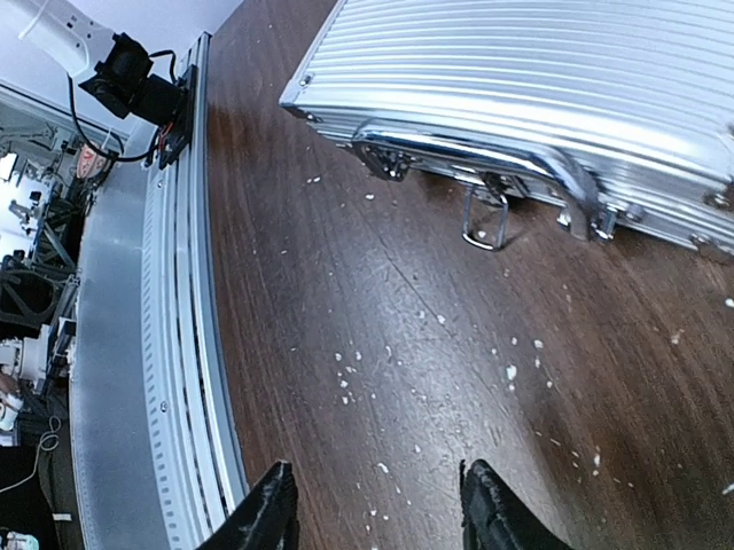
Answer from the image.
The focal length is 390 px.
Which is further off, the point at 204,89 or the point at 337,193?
point at 204,89
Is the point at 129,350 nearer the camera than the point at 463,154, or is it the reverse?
point at 463,154
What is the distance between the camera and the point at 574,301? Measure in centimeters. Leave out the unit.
13.7
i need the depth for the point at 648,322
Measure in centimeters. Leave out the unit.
11.7
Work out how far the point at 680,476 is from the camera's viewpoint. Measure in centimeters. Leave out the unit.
9.4
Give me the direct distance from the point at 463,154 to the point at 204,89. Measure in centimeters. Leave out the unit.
47.2
